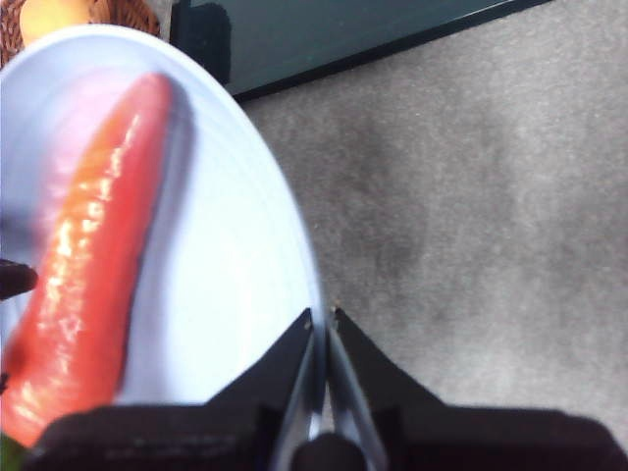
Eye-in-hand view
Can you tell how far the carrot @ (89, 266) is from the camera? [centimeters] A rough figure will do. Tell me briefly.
The carrot @ (89, 266) is at a depth of 17cm.
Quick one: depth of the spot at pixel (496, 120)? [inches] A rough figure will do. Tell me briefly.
The spot at pixel (496, 120) sits 7in from the camera.
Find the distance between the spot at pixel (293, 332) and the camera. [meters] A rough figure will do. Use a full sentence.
In this image, the depth of the spot at pixel (293, 332) is roughly 0.11m.
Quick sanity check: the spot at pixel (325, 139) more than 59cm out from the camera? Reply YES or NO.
NO
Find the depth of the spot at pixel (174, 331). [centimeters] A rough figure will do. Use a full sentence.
The z-distance from the camera to the spot at pixel (174, 331) is 18cm.
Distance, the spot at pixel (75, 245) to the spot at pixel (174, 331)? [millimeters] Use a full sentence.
A straight line from the spot at pixel (75, 245) to the spot at pixel (174, 331) would be 51mm long.
